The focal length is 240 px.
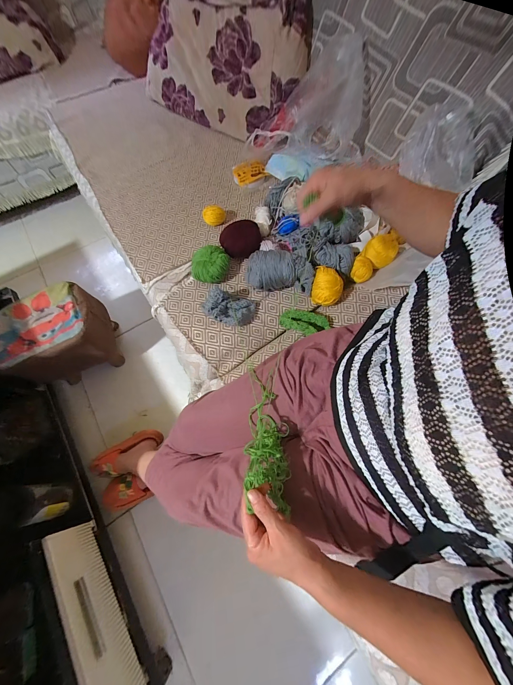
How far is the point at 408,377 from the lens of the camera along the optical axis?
250 mm

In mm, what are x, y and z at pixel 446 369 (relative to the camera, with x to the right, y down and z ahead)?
(171, 24, 215)

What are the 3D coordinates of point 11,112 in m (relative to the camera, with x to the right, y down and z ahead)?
(-1.012, -0.949, 0.990)

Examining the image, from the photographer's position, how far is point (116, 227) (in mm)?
677

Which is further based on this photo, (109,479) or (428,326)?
(109,479)

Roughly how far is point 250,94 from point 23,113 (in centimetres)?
93.6

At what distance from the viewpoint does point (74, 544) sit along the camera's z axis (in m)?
0.556

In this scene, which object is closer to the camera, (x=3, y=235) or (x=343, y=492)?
(x=343, y=492)

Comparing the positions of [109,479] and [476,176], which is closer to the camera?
[476,176]

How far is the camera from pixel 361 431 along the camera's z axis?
32.2 cm

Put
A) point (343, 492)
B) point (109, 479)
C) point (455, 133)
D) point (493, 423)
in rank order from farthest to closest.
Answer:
point (109, 479) → point (455, 133) → point (343, 492) → point (493, 423)

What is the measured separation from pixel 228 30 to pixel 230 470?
140.3 cm

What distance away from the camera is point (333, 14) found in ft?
2.390

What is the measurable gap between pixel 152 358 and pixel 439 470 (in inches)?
36.00

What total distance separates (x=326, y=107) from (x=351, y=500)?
936 millimetres

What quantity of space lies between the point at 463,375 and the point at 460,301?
2.57 inches

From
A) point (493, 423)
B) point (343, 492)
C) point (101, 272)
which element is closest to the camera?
point (493, 423)

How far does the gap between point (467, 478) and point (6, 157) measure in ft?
5.685

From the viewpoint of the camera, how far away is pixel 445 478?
0.667ft

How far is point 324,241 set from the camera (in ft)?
1.953

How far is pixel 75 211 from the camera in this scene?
1.310m

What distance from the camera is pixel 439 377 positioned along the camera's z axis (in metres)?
0.219

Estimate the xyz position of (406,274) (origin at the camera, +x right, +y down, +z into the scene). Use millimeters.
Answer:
(326, -148, 520)
